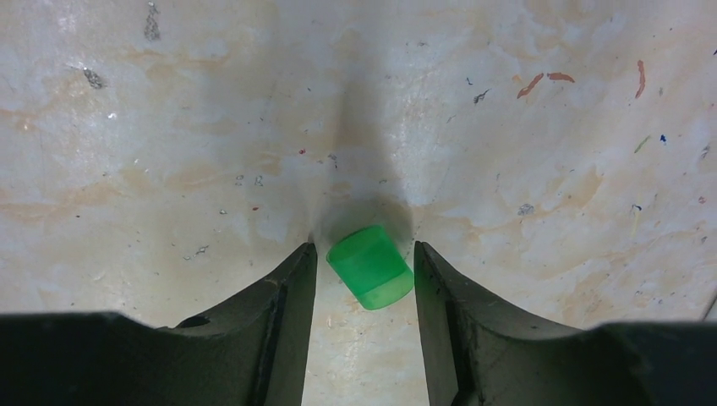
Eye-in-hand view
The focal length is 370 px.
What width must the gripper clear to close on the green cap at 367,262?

~2.5 centimetres

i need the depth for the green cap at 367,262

~14.3 centimetres

